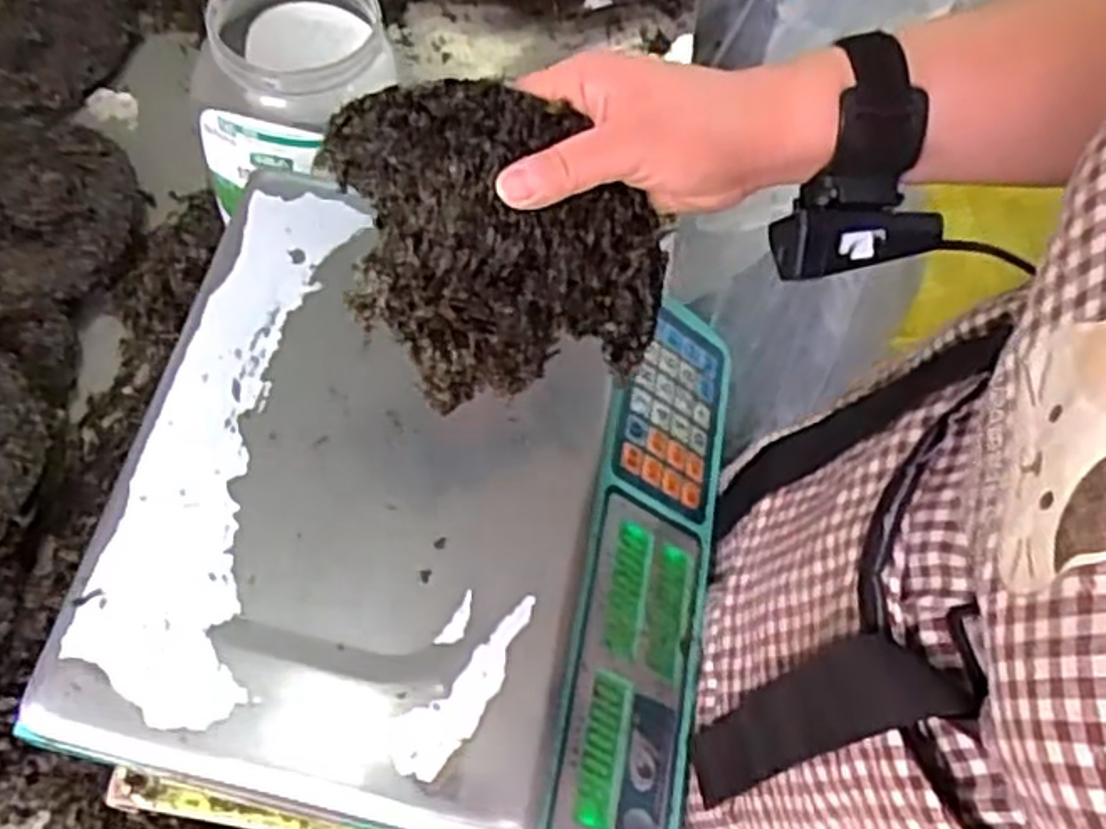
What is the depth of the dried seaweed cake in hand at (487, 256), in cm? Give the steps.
Opposite edges: (358, 271), (666, 271)
Real size ≈ 13.5 cm
Size in the image = 666 − 358 = 308 px
Focal length ≈ 990 px
Depth = focal length × real size ÷ size in the image = 990 × 13.5 ÷ 308 = 43.4 cm
